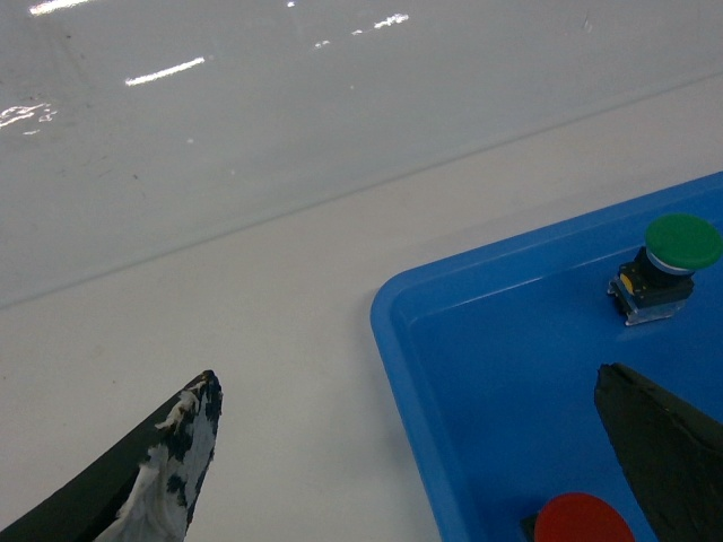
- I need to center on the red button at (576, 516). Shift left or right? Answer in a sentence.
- I'd say right.
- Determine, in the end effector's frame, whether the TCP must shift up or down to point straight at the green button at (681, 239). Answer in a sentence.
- Go down.
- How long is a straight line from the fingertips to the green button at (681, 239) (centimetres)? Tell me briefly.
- 22.8 cm, roughly.
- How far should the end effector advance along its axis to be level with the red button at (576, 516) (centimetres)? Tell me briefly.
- 3.6 cm more.
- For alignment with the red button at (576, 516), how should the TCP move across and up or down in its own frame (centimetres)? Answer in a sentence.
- The gripper should go 7.6 cm to the right and 10.7 cm down.
